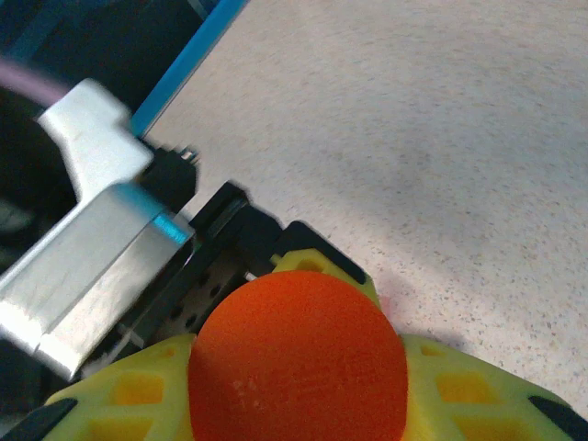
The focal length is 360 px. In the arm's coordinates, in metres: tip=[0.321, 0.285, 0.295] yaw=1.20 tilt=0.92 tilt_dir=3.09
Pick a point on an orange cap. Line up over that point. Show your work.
Orange cap: pixel (297, 358)
Going straight down, the gripper lands at: (300, 357)
Offset right in the picture ≈ 0.008 m
Offset up in the picture ≈ -0.001 m
Picture right, in the arm's axes = (cos(yaw), sin(yaw)) = (cos(1.20), sin(1.20)) = (0.362, 0.932)
Picture up, in the arm's axes = (-sin(yaw), cos(yaw)) = (-0.932, 0.362)
Move = offset right × picture right + offset up × picture up = 0.008 × (0.362, 0.932) + (-0.001) × (-0.932, 0.362) = (0.004, 0.007) m
Goal = tip + move = (0.321, 0.285) + (0.004, 0.007) = (0.325, 0.292) m
Length of the move = √(0.004² + 0.007²) = 0.008 m
Already lined up (within 0.02 m)? 0.008 < 0.02, so yes
